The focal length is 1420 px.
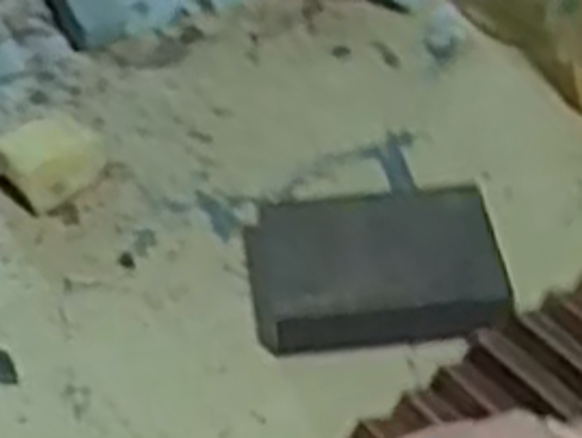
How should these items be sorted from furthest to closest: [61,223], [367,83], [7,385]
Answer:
[367,83] → [61,223] → [7,385]

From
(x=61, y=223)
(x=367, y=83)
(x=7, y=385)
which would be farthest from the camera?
(x=367, y=83)

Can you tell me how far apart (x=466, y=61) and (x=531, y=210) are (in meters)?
0.091

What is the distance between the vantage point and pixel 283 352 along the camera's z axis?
0.592 meters

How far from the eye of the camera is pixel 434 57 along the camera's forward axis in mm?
725

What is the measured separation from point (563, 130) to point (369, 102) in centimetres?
9.3

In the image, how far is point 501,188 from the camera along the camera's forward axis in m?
0.667

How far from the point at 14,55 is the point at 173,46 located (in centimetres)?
8.4

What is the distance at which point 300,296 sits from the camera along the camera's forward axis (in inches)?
22.87

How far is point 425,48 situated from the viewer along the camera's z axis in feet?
2.396

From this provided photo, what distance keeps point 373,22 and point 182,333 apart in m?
0.223

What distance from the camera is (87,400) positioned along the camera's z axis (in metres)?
0.576

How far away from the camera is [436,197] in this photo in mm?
617

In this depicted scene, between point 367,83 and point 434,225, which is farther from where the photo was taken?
point 367,83

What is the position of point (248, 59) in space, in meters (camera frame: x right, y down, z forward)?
(-0.022, -0.082, 0.731)

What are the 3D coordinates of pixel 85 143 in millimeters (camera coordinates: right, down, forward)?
(-96, -35, 658)

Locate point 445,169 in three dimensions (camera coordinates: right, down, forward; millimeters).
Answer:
(72, -23, 670)

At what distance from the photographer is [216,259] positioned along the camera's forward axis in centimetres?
63.3

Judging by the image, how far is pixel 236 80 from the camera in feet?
2.361

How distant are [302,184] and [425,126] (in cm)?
6.7

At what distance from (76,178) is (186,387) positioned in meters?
0.130

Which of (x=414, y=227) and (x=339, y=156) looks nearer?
(x=414, y=227)
